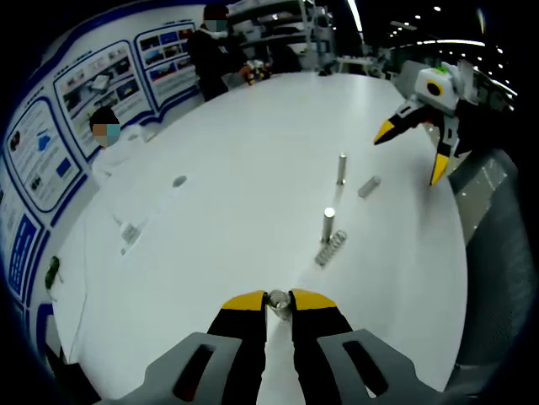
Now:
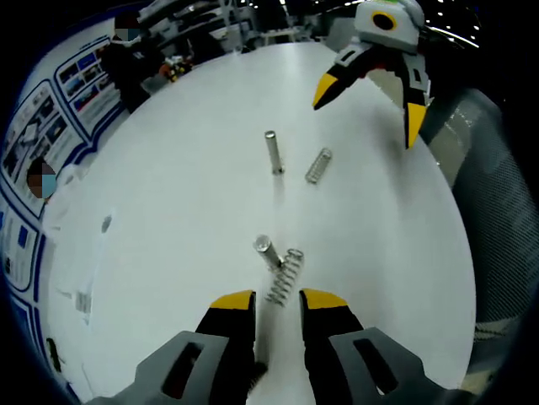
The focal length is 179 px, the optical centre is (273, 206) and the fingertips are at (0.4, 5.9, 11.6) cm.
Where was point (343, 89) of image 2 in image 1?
[397, 134]
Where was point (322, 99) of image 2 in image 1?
[381, 139]
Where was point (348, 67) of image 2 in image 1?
[403, 119]
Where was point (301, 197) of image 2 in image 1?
[351, 205]
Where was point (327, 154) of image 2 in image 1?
[376, 181]
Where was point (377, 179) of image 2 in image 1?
[408, 208]
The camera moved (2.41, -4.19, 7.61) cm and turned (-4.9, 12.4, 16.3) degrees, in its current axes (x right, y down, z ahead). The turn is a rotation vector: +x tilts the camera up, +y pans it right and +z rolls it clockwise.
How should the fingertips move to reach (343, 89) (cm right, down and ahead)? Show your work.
Match in image 1: (397, 134)
Lens distortion: too large to triangulate
Depth ≈ 17.1 cm
Right of the camera ≈ 8.5 cm
Down from the camera ≈ -14.3 cm
From the fingertips = (right, down, depth) − fingertips = (8.5, -14.3, 17.1) − (0.4, 5.9, 11.6) = (8.1, -20.2, 5.5) cm
Between the fingers? no
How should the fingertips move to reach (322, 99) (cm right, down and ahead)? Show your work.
Match in image 1: (381, 139)
Lens distortion: too large to triangulate
Depth ≈ 16.9 cm
Right of the camera ≈ 5.5 cm
Down from the camera ≈ -11.9 cm
From the fingertips = (right, down, depth) − fingertips = (5.5, -11.9, 16.9) − (0.4, 5.9, 11.6) = (5.1, -17.8, 5.3) cm
Between the fingers? no
